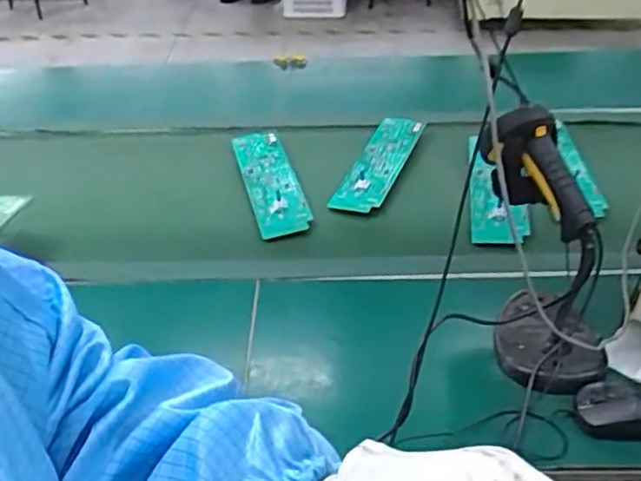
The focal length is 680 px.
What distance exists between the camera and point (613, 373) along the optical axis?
2.559 feet

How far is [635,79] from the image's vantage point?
144.1 cm

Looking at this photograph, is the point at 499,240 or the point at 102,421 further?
the point at 499,240

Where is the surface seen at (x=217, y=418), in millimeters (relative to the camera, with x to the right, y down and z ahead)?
(-41, 71, 270)

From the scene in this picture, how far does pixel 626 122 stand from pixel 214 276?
789 millimetres

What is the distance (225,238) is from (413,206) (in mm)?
300

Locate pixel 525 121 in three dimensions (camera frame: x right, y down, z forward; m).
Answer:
(0.219, -0.127, 0.727)

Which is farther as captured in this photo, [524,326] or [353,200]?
[353,200]

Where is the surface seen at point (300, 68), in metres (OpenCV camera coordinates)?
(-0.048, -0.406, 1.597)

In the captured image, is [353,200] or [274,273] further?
[353,200]

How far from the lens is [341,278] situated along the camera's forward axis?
947 mm

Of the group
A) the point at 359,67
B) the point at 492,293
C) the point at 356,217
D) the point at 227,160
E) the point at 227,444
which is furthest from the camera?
the point at 359,67

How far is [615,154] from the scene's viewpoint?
1216 mm

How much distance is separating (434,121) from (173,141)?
512 millimetres

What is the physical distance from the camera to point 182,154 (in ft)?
4.086

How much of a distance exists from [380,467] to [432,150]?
40.27 inches

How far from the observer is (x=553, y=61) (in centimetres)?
148.6

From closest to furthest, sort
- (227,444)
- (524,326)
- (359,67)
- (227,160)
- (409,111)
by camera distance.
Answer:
(227,444), (524,326), (227,160), (409,111), (359,67)

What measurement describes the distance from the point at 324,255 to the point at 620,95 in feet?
2.930

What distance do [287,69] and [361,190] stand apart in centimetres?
66.3

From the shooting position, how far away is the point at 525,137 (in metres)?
0.745

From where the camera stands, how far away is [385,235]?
1022mm

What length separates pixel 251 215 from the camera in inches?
42.36
